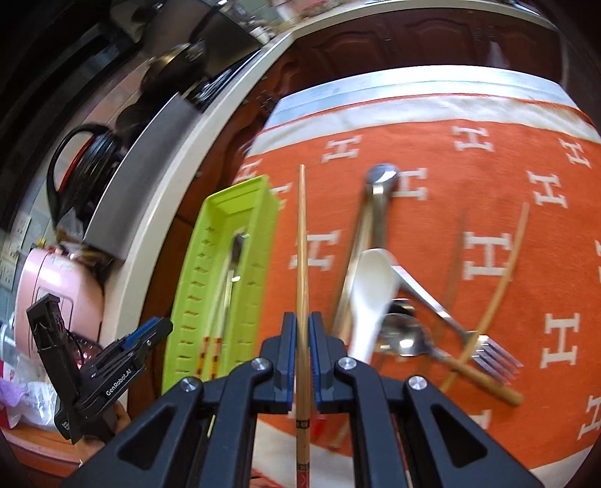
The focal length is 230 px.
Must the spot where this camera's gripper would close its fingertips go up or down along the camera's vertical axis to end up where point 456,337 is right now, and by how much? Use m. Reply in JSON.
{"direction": "down", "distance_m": 0.025}

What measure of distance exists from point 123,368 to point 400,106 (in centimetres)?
44.1

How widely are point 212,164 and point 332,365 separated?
0.447m

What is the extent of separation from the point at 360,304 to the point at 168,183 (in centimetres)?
34.2

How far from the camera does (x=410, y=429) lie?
51 mm

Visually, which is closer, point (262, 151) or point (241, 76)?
point (262, 151)

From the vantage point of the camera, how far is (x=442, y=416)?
0.163ft

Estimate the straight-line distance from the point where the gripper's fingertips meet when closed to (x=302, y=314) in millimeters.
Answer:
12

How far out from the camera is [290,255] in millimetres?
255

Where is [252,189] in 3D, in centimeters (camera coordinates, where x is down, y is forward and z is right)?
(-9.0, 28.5, -6.3)

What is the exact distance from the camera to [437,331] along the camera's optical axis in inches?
6.00

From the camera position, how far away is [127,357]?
13.7 cm

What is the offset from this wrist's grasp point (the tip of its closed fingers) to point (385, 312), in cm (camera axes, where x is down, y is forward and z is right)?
(0.6, 4.4, 6.7)

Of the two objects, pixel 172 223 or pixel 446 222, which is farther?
pixel 172 223

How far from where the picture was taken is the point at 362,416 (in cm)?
5.2

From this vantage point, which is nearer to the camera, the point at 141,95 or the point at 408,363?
the point at 408,363

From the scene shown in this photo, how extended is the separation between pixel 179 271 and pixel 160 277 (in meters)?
0.040

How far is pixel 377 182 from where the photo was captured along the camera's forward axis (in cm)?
20.4

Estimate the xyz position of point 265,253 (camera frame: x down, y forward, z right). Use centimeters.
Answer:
(-0.6, 26.0, -4.1)

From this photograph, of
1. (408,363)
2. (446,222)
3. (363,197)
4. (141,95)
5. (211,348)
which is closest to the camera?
(408,363)

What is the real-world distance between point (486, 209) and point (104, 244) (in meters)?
0.508

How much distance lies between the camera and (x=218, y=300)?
28.1cm

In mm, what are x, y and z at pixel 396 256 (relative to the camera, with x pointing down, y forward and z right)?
(-2, 195, 85)

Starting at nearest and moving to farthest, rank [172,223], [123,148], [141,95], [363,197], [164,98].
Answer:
[363,197], [172,223], [123,148], [141,95], [164,98]

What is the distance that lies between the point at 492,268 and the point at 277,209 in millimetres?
249

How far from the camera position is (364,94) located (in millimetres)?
313

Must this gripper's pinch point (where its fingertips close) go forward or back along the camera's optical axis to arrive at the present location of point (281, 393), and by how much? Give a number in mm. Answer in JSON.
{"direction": "back", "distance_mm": 60}
